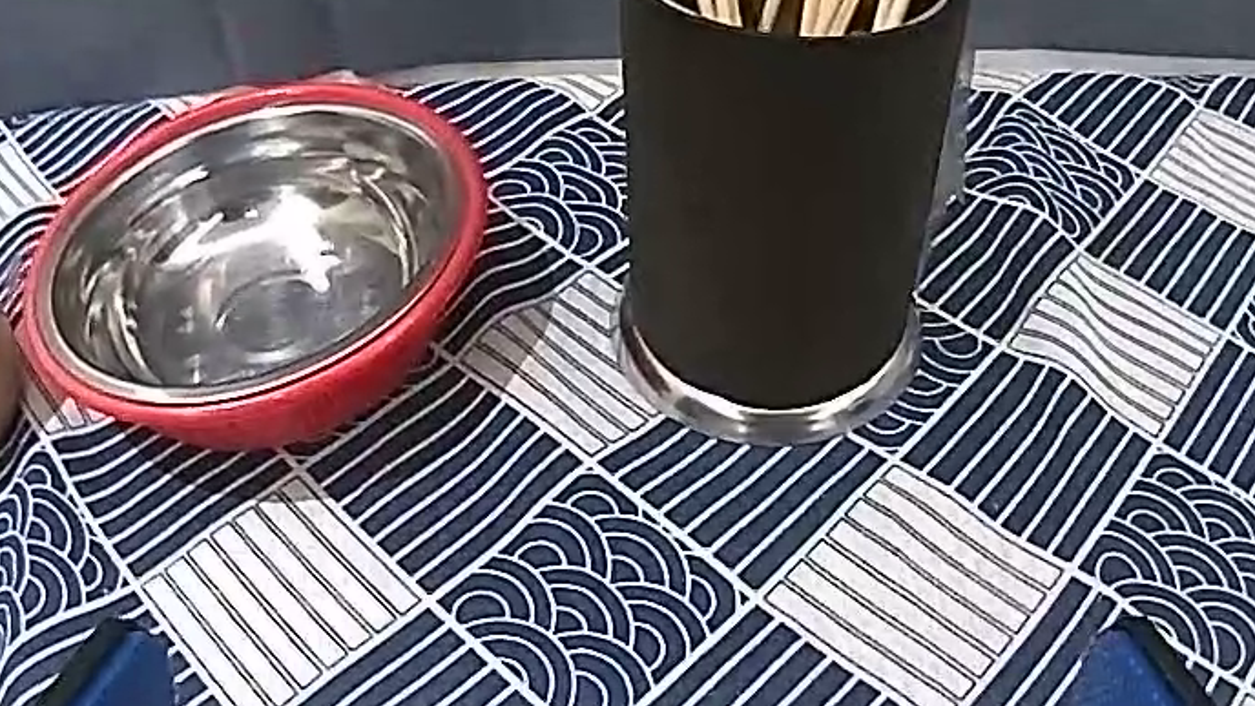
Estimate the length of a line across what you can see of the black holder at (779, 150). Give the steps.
True span ≈ 9.9 cm
Edges: (627, 166), (934, 193)
Span in the image = sqrt((934 - 627)^2 + (193 - 166)^2) = 308 px
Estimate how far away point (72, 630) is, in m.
0.349
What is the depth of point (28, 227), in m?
0.492
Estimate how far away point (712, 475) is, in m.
0.390
